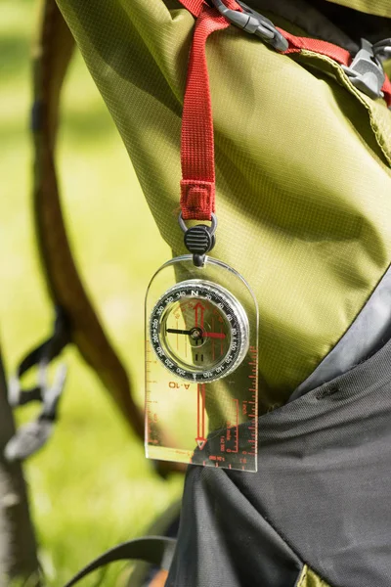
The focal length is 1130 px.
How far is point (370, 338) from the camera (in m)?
0.54
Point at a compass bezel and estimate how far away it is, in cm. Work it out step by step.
Pixel: (225, 310)
Opposite edges: (173, 286), (231, 372)
Span in pixels = sqrt((231 - 173)**2 + (372 - 286)**2) = 104 px
Physical span ~ 4.8 cm
Depth = focal length * physical span / span in pixels = 1130 * 4.8 / 104 = 52.2 cm
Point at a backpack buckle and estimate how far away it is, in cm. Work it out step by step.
Pixel: (367, 71)
Opposite edges: (361, 39), (373, 99)
Span in pixels = sqrt((373 - 361)**2 + (99 - 39)**2) = 61 px
Physical span ~ 3.0 cm
Depth = focal length * physical span / span in pixels = 1130 * 3.0 / 61 = 55.6 cm
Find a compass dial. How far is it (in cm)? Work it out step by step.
Pixel: (199, 331)
Opposite edges: (168, 290), (230, 372)
Span in pixels = sqrt((230 - 168)**2 + (372 - 290)**2) = 103 px
Physical span ~ 4.8 cm
Depth = focal length * physical span / span in pixels = 1130 * 4.8 / 103 = 52.7 cm
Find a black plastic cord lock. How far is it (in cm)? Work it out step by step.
Pixel: (198, 240)
Opposite edges: (198, 224), (200, 266)
Span in pixels = sqrt((200 - 198)**2 + (266 - 224)**2) = 42 px
Physical span ~ 1.9 cm
Depth = focal length * physical span / span in pixels = 1130 * 1.9 / 42 = 51.1 cm
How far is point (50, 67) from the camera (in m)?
0.71
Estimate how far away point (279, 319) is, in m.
0.54
